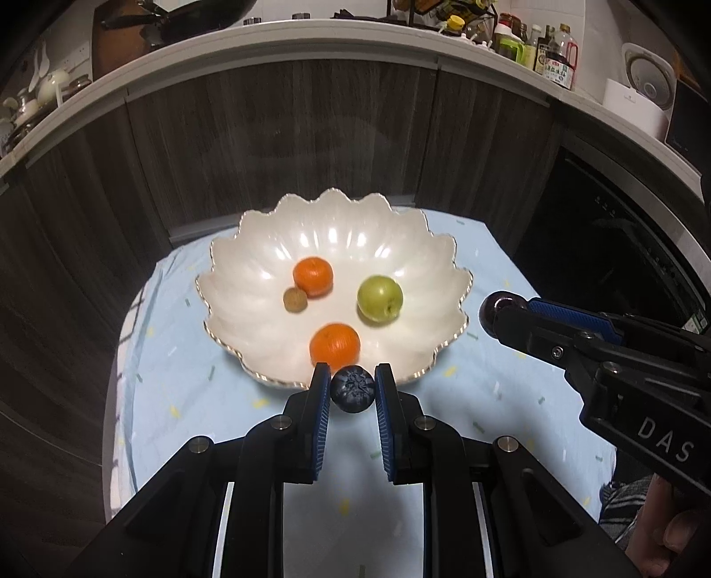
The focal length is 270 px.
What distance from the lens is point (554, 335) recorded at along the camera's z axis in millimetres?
84

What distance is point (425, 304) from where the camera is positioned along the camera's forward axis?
30.2cm

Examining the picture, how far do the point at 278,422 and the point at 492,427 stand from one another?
23.6 centimetres

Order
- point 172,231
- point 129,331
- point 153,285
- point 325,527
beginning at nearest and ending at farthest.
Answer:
point 325,527
point 129,331
point 153,285
point 172,231

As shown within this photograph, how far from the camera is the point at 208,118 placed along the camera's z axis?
35.1cm

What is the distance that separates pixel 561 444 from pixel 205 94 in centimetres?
70.7

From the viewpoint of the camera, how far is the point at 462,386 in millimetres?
256

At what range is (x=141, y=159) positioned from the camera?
1.158 feet

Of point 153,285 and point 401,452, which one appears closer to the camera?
point 401,452

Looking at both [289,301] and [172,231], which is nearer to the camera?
[289,301]

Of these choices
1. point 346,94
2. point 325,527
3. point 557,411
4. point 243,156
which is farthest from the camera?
point 243,156

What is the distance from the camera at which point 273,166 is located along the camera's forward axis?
468mm

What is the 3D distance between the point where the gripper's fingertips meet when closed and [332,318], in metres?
0.172

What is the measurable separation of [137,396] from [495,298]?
33.2 cm

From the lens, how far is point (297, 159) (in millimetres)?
471

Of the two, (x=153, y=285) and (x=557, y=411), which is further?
(x=153, y=285)

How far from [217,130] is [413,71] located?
0.376m

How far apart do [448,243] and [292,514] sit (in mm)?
322

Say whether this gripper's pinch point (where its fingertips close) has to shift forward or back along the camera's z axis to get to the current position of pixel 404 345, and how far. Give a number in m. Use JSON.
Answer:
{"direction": "forward", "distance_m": 0.144}

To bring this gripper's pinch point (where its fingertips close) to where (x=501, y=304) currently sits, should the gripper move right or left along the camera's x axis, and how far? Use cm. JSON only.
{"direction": "right", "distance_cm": 7.4}

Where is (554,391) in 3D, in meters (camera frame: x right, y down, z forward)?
(0.236, 0.103, 0.242)

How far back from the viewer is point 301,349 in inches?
10.69

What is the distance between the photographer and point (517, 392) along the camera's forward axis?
0.247m

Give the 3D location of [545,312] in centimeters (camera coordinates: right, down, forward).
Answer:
(10.0, 0.5, 11.5)

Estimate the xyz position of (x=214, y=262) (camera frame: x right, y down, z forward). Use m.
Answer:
(-0.151, -0.044, 0.272)

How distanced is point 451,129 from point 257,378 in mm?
589

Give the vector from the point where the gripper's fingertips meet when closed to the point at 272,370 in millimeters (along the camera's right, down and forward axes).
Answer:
(-69, 24, 96)
